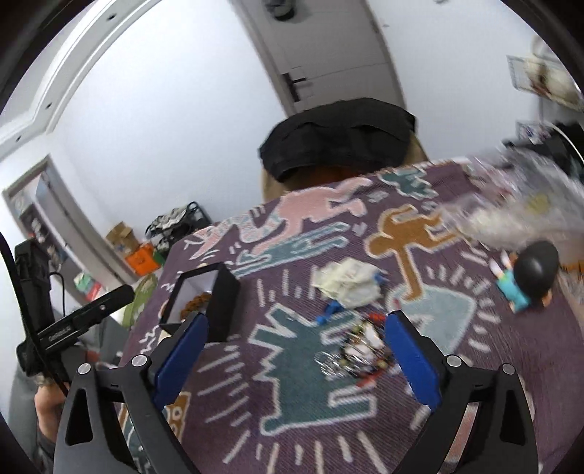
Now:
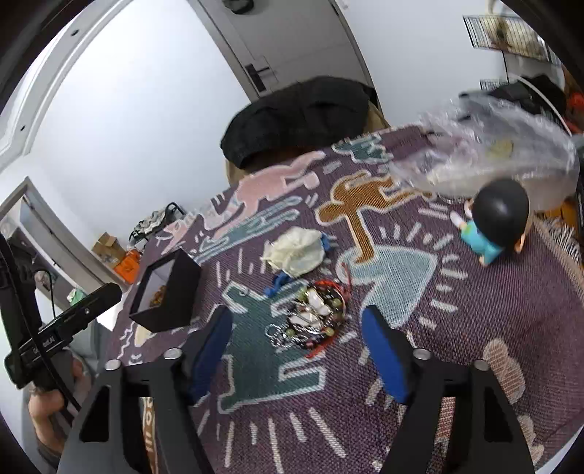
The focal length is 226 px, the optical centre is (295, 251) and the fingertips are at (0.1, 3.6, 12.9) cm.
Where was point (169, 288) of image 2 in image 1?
[212, 302]
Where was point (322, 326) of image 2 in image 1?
[374, 358]
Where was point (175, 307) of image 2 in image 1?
[214, 322]
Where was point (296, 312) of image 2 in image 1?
[350, 343]
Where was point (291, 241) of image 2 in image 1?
[345, 273]
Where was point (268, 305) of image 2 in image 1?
[318, 332]
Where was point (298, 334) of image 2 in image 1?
[351, 364]
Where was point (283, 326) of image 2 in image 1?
[335, 355]
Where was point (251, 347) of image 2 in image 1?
[300, 372]
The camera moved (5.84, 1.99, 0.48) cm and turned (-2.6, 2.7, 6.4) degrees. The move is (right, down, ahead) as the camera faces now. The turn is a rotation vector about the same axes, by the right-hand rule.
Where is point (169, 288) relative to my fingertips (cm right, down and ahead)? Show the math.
Match in image 1: (212, 302)
Lens distortion: too large to triangulate
Depth by eye ≈ 28.6 cm
Right of the camera ≈ -18.1 cm
Down from the camera ≈ 5.5 cm
From the fingertips = (right, down, depth) - fingertips = (-18.1, 5.5, 28.6) - (0.1, 3.6, 12.9) = (-18.2, 1.9, 15.7) cm
If I closed now, would that point be between the fingertips? no
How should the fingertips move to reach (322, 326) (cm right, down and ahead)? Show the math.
Match in image 1: (374, 358)
Lens distortion: too large to triangulate
Depth by eye ≈ 20.7 cm
Right of the camera ≈ 2.5 cm
Down from the camera ≈ 7.3 cm
From the fingertips = (right, down, depth) - fingertips = (2.5, 7.3, 20.7) - (0.1, 3.6, 12.9) = (2.4, 3.7, 7.8) cm
If I closed now, would that point be between the fingertips? no
